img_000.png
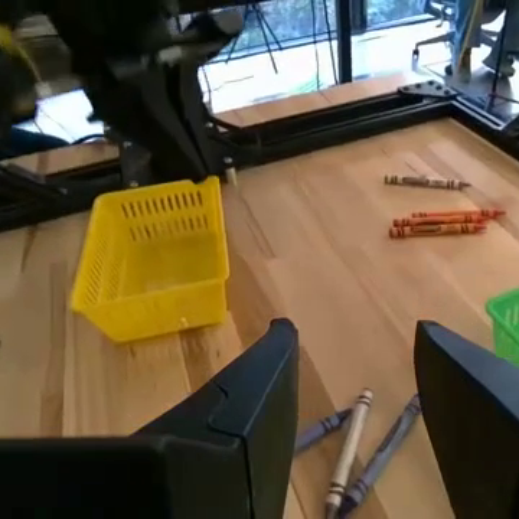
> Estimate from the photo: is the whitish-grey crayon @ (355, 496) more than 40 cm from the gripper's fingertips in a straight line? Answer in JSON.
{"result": false}
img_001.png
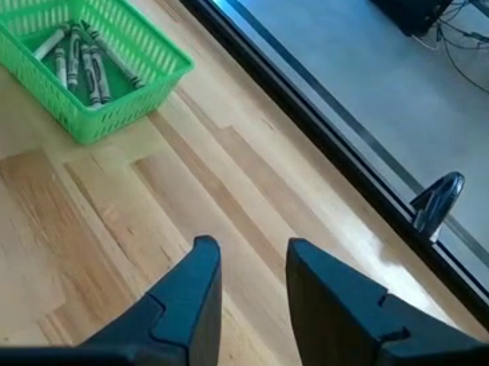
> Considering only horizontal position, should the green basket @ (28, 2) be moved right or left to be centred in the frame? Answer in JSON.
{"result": "right"}
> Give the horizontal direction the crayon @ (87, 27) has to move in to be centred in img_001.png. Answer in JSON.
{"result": "right"}
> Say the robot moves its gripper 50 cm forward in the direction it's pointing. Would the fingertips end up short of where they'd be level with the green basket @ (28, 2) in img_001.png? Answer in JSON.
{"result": false}
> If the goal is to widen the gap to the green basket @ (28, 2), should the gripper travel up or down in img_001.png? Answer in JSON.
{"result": "down"}
